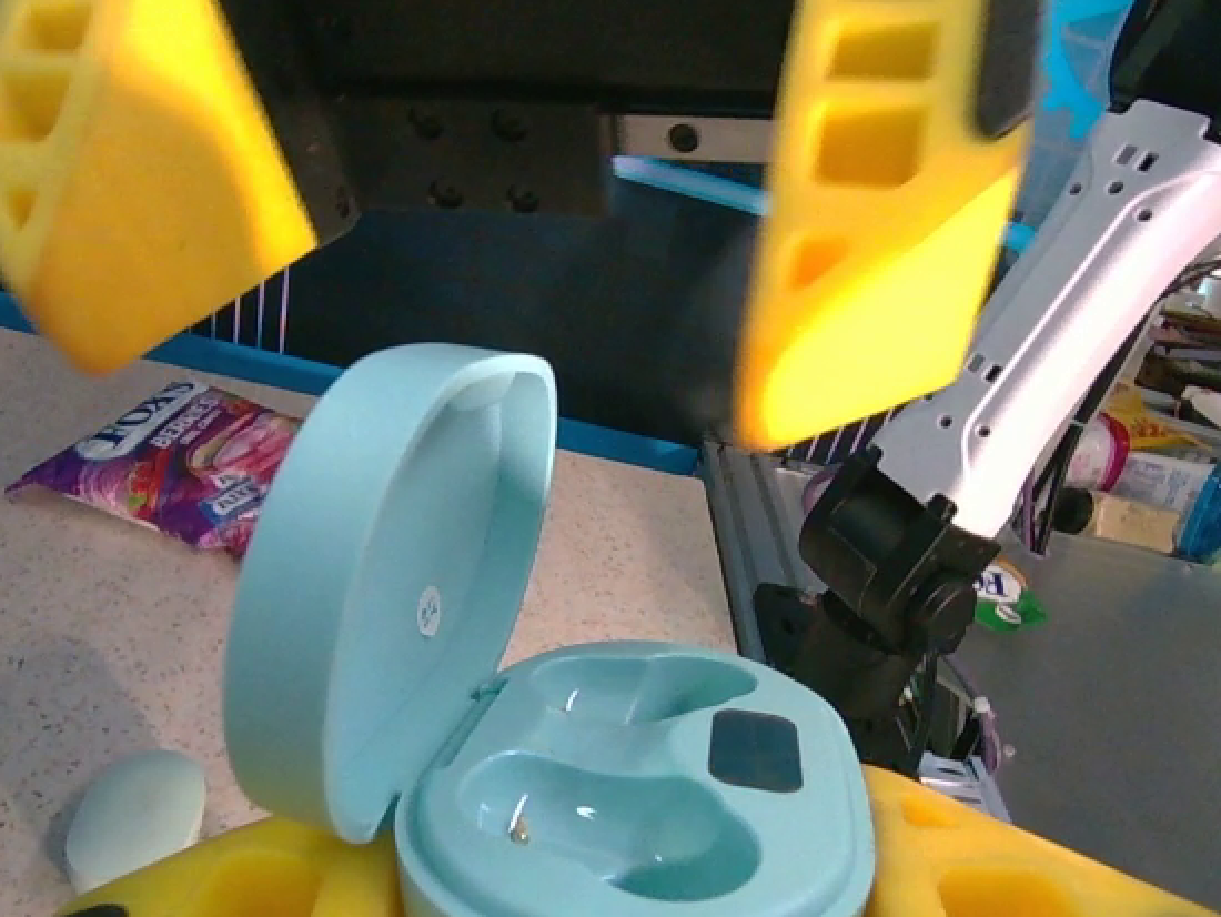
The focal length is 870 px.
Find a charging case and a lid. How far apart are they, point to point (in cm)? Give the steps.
Charging case: at (629, 822), depth ≈ 7.1 cm
Lid: at (382, 642), depth ≈ 7.8 cm
Gap across the image ≈ 2.6 cm
Depth gap = 7.8 - 7.1 = 0.7 cm
Total distance = √(gap across the image² + depth gap²) = √(2.6² + 0.7²) = 2.7 cm
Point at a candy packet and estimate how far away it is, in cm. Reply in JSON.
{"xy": [185, 467], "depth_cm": 47.9}
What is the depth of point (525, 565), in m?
0.108
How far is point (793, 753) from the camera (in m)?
0.076
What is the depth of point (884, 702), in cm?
46.6
